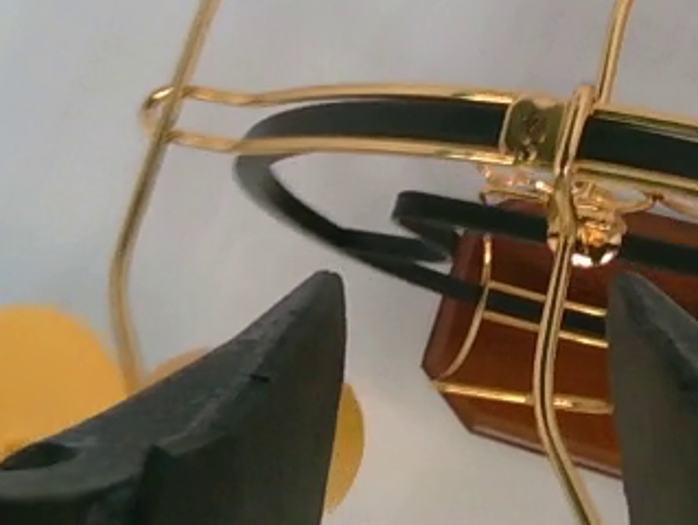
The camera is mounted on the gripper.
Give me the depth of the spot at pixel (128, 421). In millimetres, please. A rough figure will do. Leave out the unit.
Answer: 90
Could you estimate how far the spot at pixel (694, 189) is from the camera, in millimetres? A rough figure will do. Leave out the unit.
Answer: 172
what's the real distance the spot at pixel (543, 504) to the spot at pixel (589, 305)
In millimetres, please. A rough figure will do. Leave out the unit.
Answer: 108
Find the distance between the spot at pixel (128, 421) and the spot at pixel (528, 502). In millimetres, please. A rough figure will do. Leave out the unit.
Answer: 392
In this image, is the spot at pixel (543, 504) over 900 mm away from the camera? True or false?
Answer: false
